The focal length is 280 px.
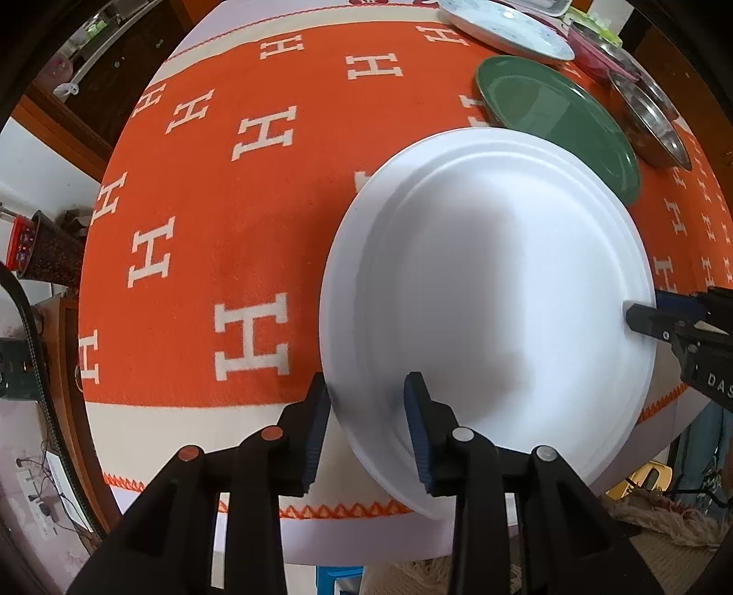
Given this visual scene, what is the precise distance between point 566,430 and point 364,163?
20.7 cm

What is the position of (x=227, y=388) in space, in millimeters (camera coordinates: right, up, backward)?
(-77, -44, -141)

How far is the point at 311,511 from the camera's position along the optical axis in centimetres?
13.0

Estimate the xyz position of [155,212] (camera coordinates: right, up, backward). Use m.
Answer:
(-0.157, 0.073, -0.159)

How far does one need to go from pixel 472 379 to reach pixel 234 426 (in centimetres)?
13.1

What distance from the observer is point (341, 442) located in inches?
5.35

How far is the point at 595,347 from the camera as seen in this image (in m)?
0.133

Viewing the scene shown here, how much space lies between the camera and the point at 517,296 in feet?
0.454

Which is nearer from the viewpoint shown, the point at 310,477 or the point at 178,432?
the point at 310,477

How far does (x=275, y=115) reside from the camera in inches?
6.59

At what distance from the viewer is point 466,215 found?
0.139 metres

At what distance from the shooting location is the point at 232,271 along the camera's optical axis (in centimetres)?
15.1

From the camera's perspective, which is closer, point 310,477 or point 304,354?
point 310,477

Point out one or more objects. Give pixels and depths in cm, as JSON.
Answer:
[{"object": "large white plate", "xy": [495, 284], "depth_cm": 13.9}, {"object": "green plate", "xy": [558, 114], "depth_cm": 16.3}]

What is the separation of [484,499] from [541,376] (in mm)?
109

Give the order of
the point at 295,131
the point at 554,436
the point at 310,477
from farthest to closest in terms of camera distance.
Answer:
the point at 295,131
the point at 554,436
the point at 310,477

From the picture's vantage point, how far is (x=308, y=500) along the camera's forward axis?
0.131 metres

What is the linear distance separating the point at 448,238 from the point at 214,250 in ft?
0.448
